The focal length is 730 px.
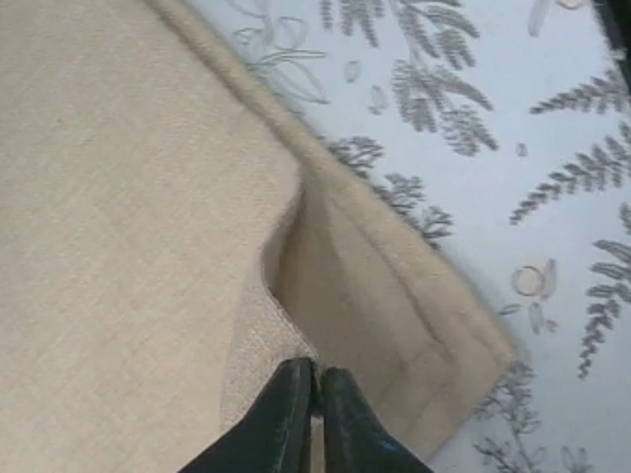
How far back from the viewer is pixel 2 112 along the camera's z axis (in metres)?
0.22

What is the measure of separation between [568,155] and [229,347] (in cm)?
10.1

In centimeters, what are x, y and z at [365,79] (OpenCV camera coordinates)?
(1.3, -4.1, 19.6)

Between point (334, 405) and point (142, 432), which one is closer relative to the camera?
point (334, 405)

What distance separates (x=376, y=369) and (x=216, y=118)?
0.265 feet

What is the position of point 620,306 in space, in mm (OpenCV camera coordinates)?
(77, 18, 181)

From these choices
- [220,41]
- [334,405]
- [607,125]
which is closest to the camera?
[334,405]

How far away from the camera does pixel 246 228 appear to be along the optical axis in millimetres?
201

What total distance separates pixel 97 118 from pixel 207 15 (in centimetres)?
4.2

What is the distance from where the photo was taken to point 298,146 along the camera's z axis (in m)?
0.20

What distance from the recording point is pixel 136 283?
0.678 feet

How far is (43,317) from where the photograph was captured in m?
0.21

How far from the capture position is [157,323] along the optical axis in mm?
205

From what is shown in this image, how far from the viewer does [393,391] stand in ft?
0.61

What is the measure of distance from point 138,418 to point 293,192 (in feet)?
0.26

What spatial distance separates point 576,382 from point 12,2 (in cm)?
19.0

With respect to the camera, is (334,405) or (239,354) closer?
(334,405)

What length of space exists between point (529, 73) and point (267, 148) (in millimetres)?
71

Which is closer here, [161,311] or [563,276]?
[563,276]

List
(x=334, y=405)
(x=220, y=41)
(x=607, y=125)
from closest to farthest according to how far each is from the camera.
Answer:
1. (x=334, y=405)
2. (x=607, y=125)
3. (x=220, y=41)

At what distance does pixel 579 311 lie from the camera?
0.18 m

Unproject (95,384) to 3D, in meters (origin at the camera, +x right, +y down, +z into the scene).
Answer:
(-0.063, 0.043, 0.209)

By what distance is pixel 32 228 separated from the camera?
0.701 ft
